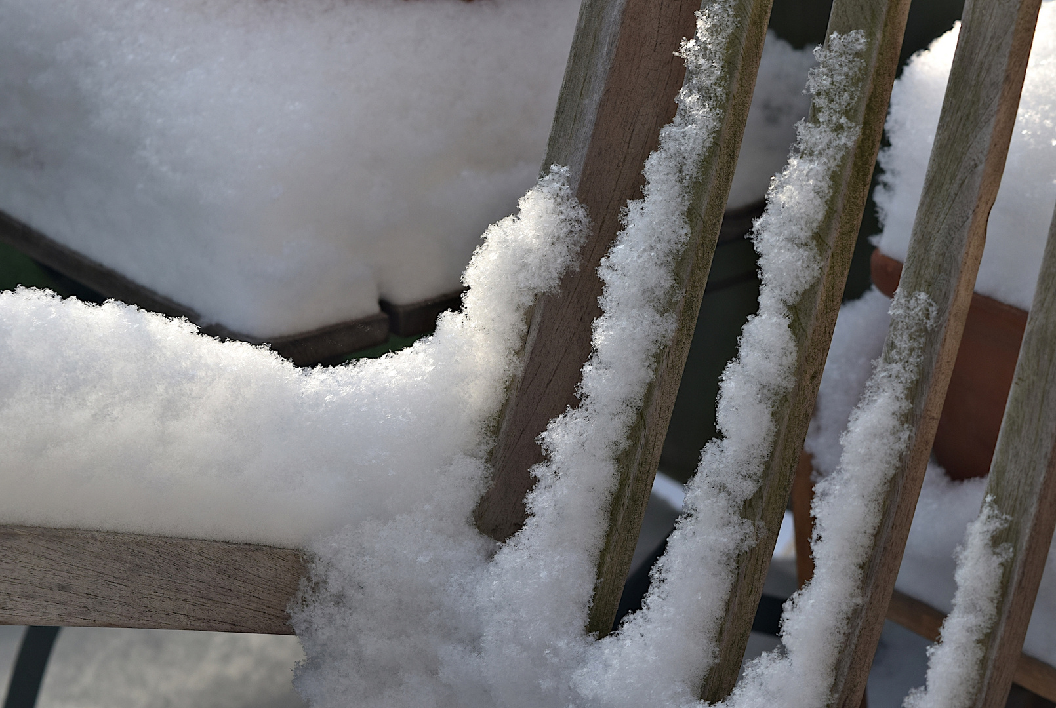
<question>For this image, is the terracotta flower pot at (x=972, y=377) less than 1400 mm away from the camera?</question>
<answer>Yes.</answer>
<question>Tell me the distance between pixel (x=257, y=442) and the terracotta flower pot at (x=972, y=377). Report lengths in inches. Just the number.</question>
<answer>18.7</answer>
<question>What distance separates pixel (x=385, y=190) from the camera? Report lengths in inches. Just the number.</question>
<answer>30.9</answer>
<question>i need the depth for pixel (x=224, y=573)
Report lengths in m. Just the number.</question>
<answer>0.586</answer>
